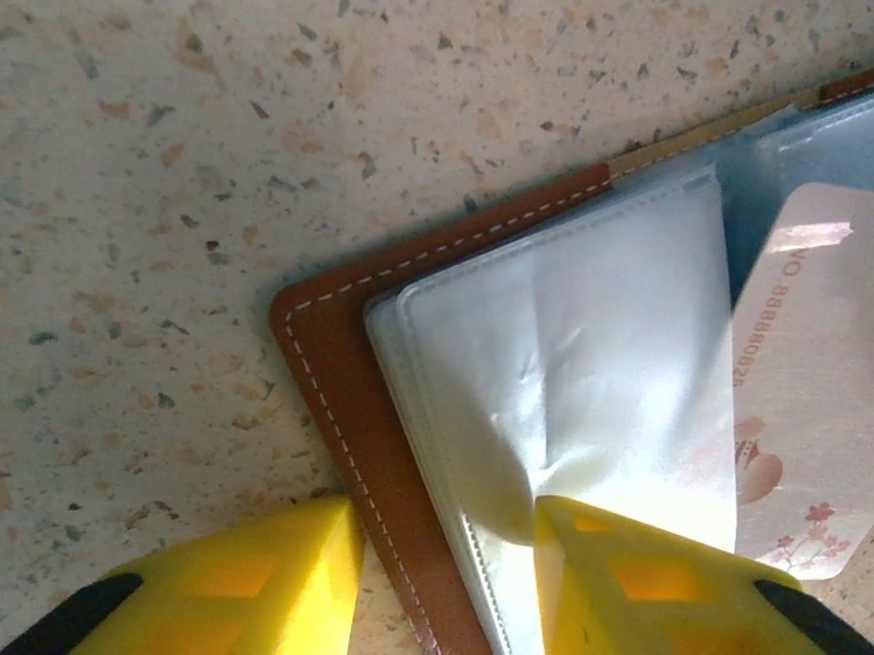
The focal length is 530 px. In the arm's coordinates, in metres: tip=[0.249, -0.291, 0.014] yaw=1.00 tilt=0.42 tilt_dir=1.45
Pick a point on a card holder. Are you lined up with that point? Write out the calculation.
Card holder: at (342, 396)
Going straight down, the gripper lands at: (444, 521)
Error right in the image ≈ -0.017 m
Error up in the image ≈ 0.027 m
Image right, in the arm's axes = (cos(yaw), sin(yaw)) = (cos(1.00), sin(1.00)) = (0.540, 0.841)
Image up, in the arm's axes = (-sin(yaw), cos(yaw)) = (-0.841, 0.540)
Move = error right × image right + error up × image up = -0.017 × (0.540, 0.841) + 0.027 × (-0.841, 0.540) = (-0.032, 0.000) m
New position = tip + move = (0.249, -0.291) + (-0.032, 0.000) = (0.217, -0.291) m
Distance to move = √((-0.032)² + 0.000²) = 0.032 m
Lined up (within 0.02 m)? 0.032 ≥ 0.02, so no
